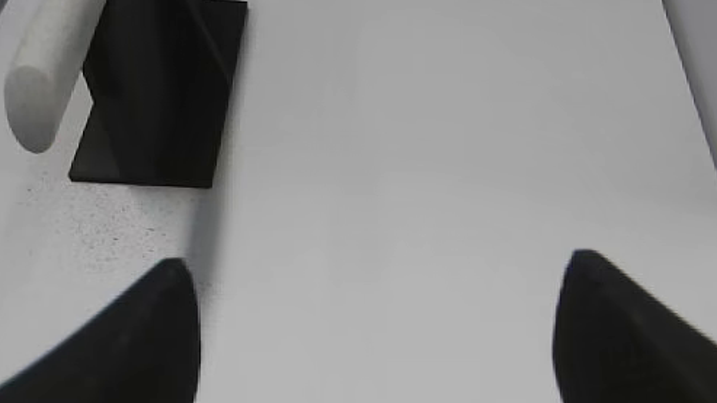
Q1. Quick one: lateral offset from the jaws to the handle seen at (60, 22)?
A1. Left: 11.9 cm

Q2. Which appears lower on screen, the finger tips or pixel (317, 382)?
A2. Pixel (317, 382)

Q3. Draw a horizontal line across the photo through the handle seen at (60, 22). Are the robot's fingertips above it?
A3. No

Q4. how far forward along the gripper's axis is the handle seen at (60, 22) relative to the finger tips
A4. ~17.3 cm

